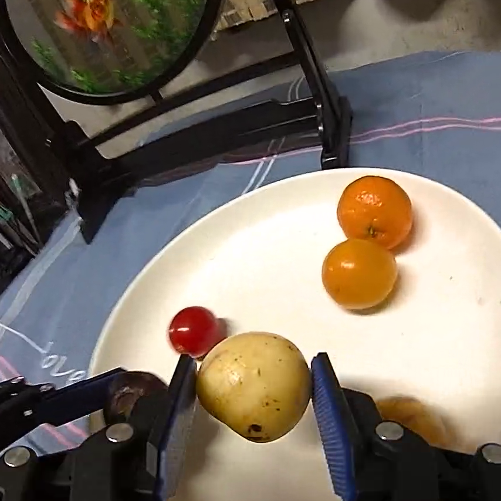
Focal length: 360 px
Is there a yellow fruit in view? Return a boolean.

True

